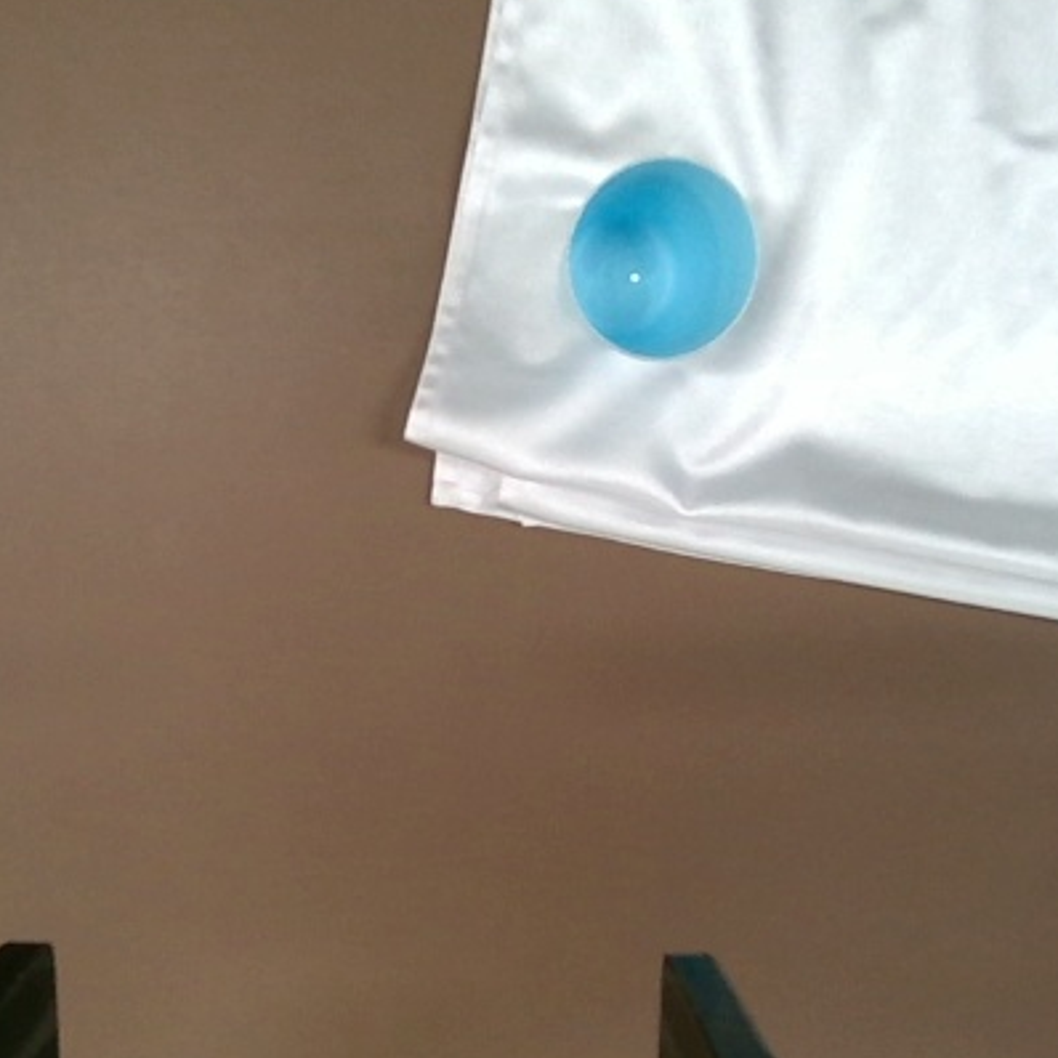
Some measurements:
Q1. The blue cup located at (663, 264) — how wide is it in reality, in centimetres? Answer in a sentence.
A1. I'd estimate 7.3 cm.

